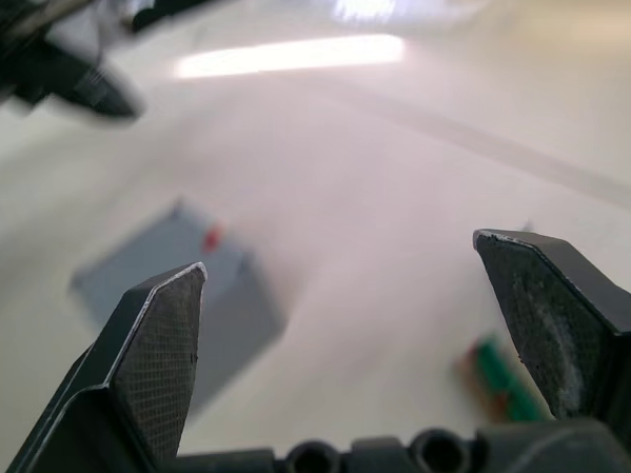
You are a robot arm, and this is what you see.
When you look at this photo, can you tell me which of the two, point x=195, y=225 or point x=52, y=407, is positioned farther away from the camera that took it? Return JSON.
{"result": "point x=195, y=225"}
What's the range from the camera to point x=84, y=356 (millimetres)? Return JSON.
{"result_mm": 65}
Camera distance of point x=584, y=370 (millimetres)? Return JSON.
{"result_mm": 65}
How far is it from point x=195, y=225 over to point x=570, y=371 (millimetres)? Return JSON.
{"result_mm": 170}
Depth of point x=32, y=65 from the viewer (millimetres)? Return JSON.
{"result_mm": 223}
